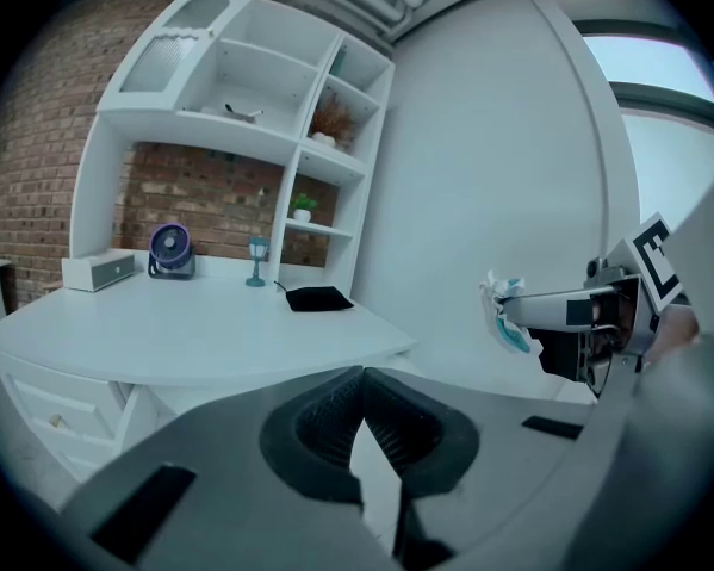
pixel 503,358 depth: 41 centimeters
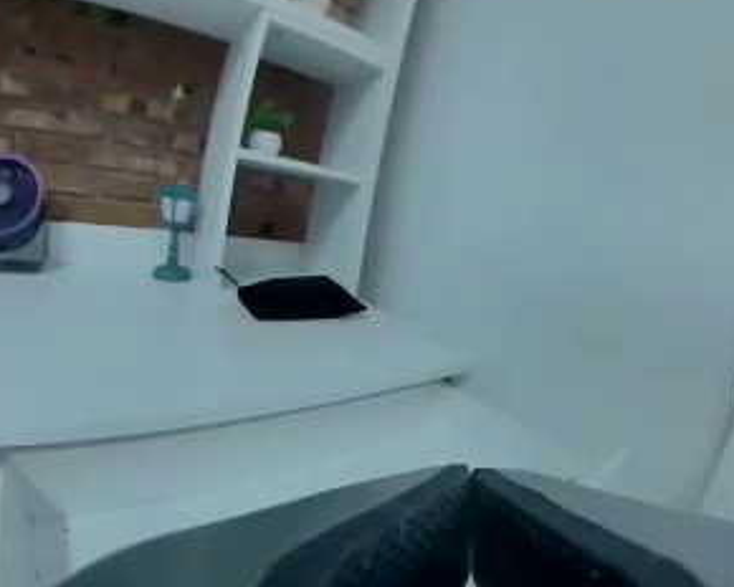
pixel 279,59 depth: 78 centimeters
